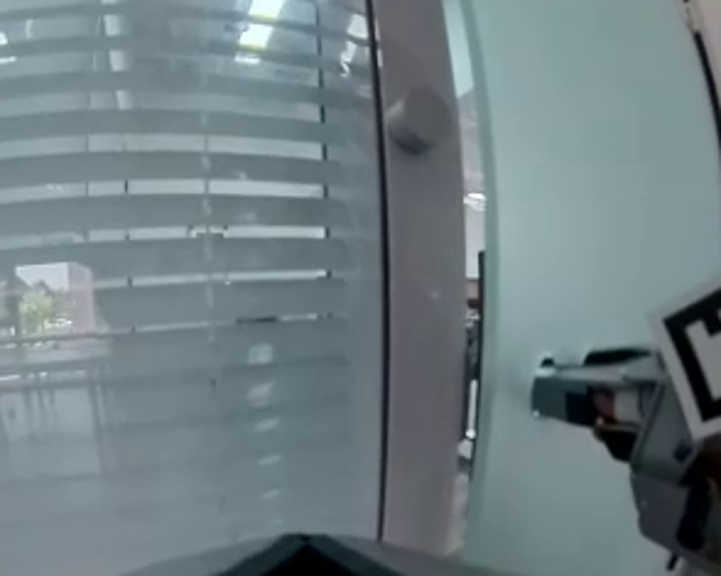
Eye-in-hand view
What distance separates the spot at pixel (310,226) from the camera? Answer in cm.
I'd estimate 17.4 cm.

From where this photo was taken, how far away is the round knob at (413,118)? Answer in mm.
Around 178 mm.

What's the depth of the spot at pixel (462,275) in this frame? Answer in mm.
The camera is 198 mm from the spot at pixel (462,275).

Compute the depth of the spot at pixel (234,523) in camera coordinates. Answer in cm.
That's 15.1 cm.

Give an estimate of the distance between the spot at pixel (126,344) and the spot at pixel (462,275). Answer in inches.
roughly 6.6 in

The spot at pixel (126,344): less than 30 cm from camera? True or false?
true

